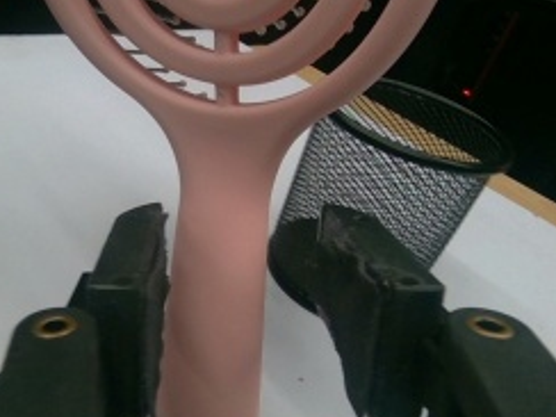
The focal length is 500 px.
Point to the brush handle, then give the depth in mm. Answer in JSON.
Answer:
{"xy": [213, 315], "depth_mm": 94}

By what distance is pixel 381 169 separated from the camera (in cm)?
20.8

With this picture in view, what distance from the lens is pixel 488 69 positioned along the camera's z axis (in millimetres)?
1828

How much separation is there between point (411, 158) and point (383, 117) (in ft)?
0.235

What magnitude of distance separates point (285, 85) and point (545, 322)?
319 millimetres

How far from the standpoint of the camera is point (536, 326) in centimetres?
30.2

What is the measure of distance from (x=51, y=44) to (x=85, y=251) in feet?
0.929

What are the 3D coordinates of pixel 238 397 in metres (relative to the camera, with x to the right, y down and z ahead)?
(-0.009, 0.042, 0.110)

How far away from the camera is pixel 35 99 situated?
1.131ft

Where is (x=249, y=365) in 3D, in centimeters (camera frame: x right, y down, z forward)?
(-0.7, 3.5, 11.0)

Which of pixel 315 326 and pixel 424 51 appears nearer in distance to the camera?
pixel 315 326

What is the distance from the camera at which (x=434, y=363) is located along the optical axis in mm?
75

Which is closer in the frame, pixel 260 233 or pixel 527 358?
pixel 527 358

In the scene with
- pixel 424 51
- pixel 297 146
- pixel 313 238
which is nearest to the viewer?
pixel 313 238

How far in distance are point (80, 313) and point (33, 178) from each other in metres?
0.235

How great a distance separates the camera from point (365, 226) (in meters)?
0.095

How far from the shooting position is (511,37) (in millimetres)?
1749

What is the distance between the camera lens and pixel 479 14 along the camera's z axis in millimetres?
1593
